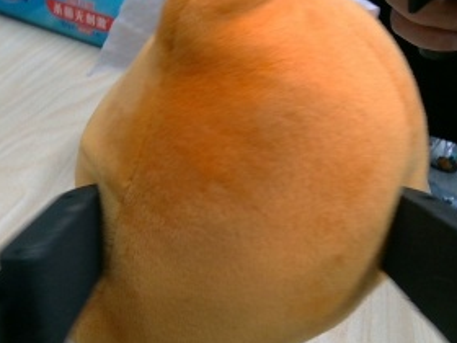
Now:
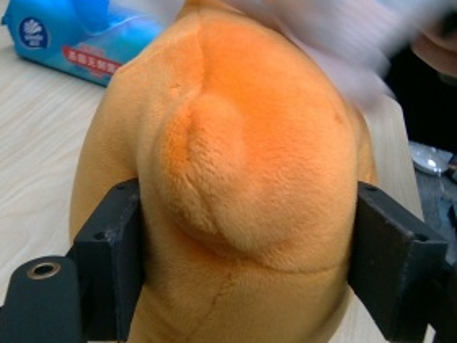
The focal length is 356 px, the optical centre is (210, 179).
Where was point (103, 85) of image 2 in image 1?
[92, 43]
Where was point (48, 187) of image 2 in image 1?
[40, 142]
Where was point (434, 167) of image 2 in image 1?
hidden
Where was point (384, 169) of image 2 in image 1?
hidden
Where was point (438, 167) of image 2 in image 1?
hidden
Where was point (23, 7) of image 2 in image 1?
out of view
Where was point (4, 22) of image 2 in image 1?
out of view
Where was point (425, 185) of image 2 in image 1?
hidden
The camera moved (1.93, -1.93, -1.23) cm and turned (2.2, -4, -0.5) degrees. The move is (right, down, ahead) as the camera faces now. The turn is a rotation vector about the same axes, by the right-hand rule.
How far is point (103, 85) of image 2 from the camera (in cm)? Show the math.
In image 1: (92, 43)
Lens distortion: small
With the camera's turn undone = (92, 43) rotated by (-2.2, 4, 0.5) degrees = (121, 60)
Shift in y = 60 - 85 = -25 px
Pixels from centre = 60 - 179 = -119 px
Depth = (focal length * move down - pixels from centre * move ahead) / shift = (356 * (-1.93) - (-119) * (-1.23)) / (-25) = (-687.08 - 146.37) / (-25) = -833.45 / (-25) = 33.3 cm
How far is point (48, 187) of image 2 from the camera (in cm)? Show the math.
In image 1: (40, 142)
Lens distortion: small
With the camera's turn undone = (40, 142) rotated by (-2.2, 4, 0.5) degrees = (70, 155)
Shift in y = 155 - 187 = -32 px
Pixels from centre = 155 - 179 = -24 px
Depth = (focal length * move down - pixels from centre * move ahead) / shift = (356 * (-1.93) - (-24) * (-1.23)) / (-32) = (-687.08 - 29.52) / (-32) = -716.6 / (-32) = 22.4 cm
